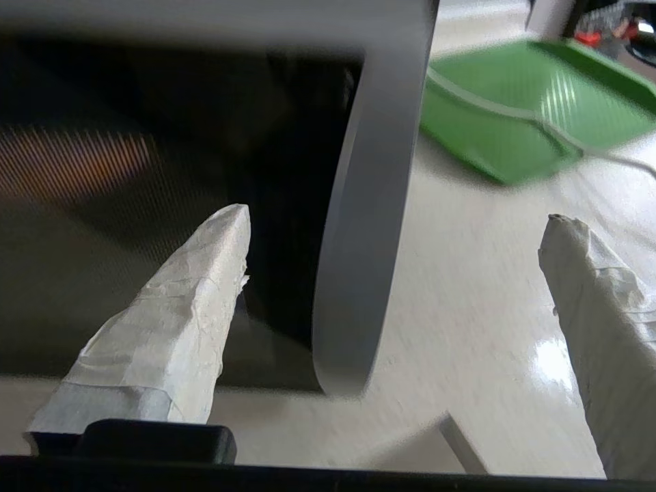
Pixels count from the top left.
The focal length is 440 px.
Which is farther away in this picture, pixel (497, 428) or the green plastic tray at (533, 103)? The green plastic tray at (533, 103).
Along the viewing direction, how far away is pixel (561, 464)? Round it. 0.31 meters.
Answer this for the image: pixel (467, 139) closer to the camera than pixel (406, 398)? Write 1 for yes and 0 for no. 0
